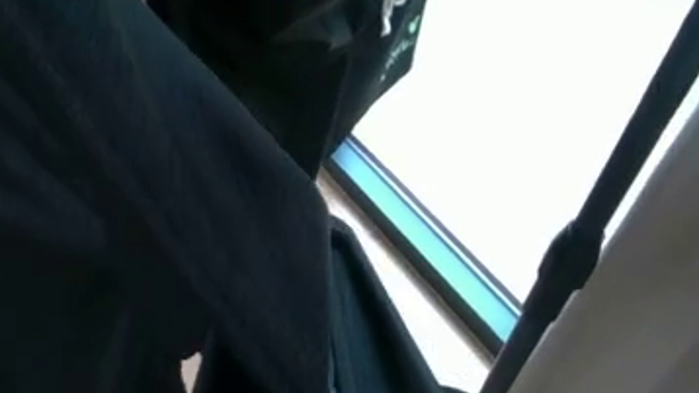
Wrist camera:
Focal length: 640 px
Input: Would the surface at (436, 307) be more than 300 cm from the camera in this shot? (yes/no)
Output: No
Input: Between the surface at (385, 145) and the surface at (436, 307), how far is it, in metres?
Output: ~0.501 m
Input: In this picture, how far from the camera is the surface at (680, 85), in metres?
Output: Close to 0.340 m.
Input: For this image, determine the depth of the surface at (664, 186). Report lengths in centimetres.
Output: 72.4 cm or so.
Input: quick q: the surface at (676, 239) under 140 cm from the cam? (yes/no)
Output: Yes
